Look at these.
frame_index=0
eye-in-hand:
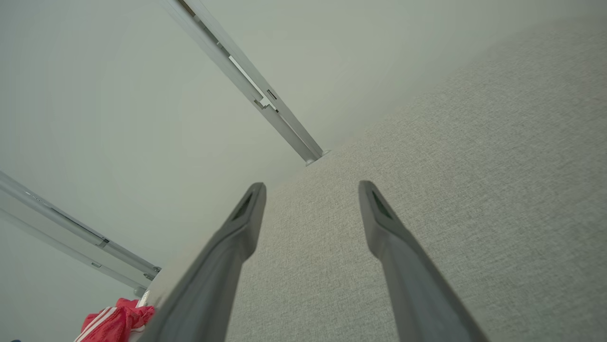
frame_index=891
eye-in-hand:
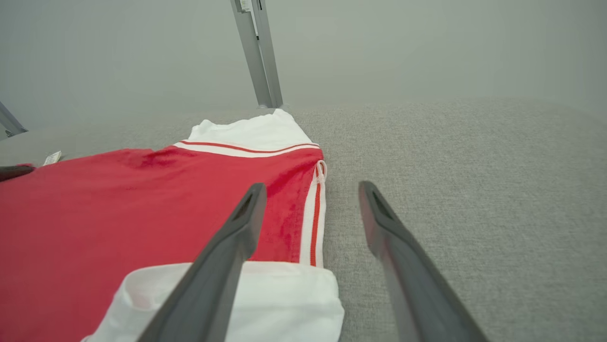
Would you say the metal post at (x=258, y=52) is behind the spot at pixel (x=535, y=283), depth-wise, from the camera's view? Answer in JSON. {"value": true}
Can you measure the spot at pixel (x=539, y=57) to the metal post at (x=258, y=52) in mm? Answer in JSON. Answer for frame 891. {"value_mm": 639}
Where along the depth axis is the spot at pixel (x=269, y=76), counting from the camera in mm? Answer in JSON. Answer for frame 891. {"value_mm": 614}
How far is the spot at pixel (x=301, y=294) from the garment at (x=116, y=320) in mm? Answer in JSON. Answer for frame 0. {"value_mm": 385}
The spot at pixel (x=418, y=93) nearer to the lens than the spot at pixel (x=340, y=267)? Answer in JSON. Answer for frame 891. {"value": false}
